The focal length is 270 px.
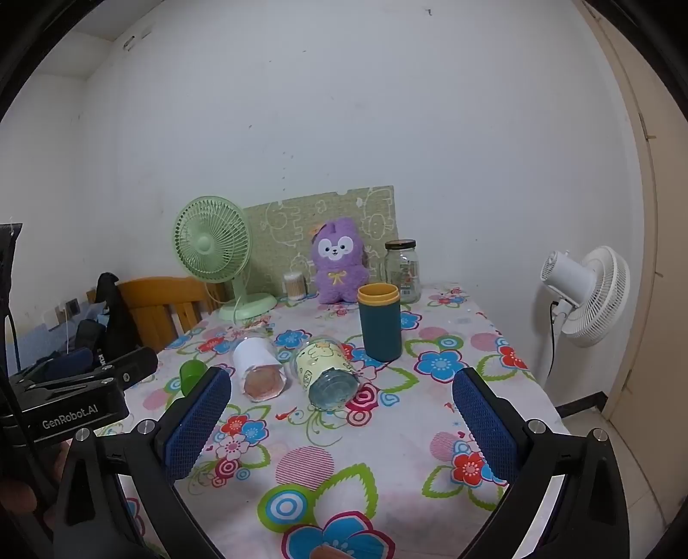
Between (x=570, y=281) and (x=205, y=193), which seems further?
(x=205, y=193)

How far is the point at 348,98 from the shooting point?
23.71 inches

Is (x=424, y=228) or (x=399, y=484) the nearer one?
(x=399, y=484)

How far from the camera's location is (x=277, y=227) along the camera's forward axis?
74.8cm

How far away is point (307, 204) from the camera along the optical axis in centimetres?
71.7

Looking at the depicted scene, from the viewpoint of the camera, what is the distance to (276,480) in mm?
204

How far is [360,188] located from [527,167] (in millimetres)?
524

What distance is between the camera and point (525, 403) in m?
0.239

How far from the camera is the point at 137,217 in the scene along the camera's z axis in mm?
792

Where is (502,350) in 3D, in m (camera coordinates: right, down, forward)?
(0.251, 0.089, 0.356)

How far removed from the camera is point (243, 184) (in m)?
0.716

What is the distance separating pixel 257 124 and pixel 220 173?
0.193m

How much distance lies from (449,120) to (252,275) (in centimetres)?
76.0

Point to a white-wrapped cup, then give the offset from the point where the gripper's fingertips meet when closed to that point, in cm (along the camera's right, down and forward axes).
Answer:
[257, 363], offset (-10.8, 5.2, 18.6)

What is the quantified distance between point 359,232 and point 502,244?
0.427 metres

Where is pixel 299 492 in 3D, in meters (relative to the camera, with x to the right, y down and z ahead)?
(-0.039, 0.182, 0.191)

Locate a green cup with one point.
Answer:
(191,375)

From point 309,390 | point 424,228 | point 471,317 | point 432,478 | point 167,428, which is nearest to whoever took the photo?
point 167,428

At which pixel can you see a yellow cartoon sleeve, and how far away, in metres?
(326, 372), 0.285 metres

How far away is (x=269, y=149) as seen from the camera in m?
0.675

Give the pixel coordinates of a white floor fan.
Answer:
(585, 293)
